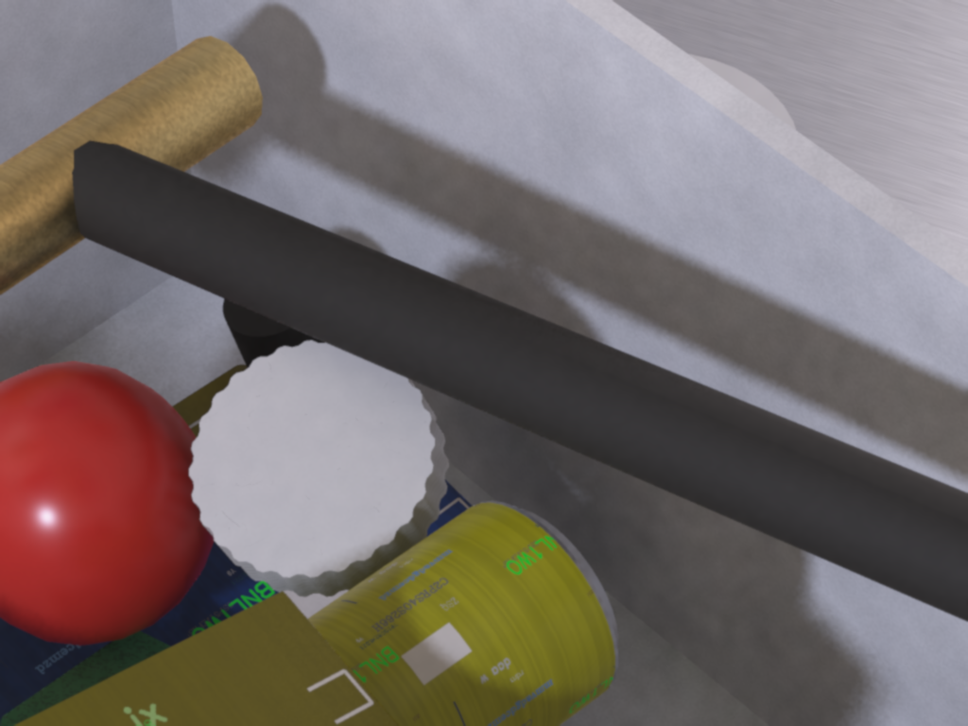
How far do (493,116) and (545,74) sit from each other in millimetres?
35

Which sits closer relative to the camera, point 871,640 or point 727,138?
point 727,138

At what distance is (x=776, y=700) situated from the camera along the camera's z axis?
0.954 m

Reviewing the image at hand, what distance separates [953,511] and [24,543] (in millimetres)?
229

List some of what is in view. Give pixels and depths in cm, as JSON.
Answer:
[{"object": "cap", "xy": [318, 469], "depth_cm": 82.9}]

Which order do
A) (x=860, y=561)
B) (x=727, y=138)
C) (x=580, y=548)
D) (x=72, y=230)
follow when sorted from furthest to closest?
(x=580, y=548)
(x=72, y=230)
(x=727, y=138)
(x=860, y=561)

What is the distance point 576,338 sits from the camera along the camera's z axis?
79.1 cm

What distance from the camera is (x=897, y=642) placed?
887 mm

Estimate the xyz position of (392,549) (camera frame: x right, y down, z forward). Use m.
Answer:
(-0.021, 0.044, 0.821)

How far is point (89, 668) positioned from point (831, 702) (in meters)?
0.205

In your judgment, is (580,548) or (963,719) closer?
(963,719)

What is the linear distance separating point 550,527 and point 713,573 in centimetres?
14.8

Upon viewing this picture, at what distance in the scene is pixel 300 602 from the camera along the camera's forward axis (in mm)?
910

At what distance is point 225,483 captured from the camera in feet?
2.733

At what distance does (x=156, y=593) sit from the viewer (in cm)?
84.2

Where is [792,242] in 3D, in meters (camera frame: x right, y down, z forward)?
(0.072, -0.028, 0.823)

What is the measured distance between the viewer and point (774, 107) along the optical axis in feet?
3.677

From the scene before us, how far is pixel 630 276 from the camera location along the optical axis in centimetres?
88.9
